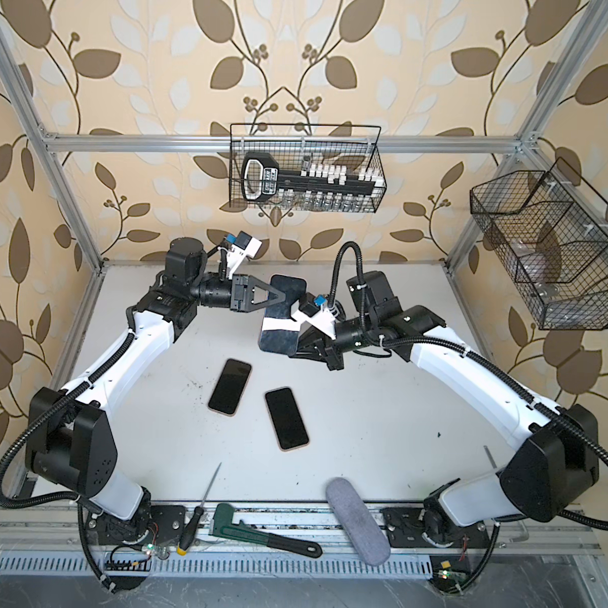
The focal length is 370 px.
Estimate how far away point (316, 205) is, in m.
0.900
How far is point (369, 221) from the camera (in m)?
1.138
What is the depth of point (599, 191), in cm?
71.2
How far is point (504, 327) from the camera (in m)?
1.019
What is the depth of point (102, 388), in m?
0.468
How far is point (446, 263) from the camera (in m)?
1.248
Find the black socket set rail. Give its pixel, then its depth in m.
(263, 179), 0.852 m
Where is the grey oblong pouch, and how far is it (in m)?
(340, 493), 0.765 m
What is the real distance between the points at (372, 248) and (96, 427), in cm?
102.4
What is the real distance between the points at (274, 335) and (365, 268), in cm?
65.0
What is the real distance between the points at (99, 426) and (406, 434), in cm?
70.7
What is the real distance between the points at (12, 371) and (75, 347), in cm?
21.2
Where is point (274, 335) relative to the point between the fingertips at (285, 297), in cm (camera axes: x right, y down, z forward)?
-1.9, 6.9, 0.3
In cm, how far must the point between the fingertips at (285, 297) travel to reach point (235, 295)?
10.1
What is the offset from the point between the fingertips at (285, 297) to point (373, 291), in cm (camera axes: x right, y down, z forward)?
14.0, -0.9, -6.8
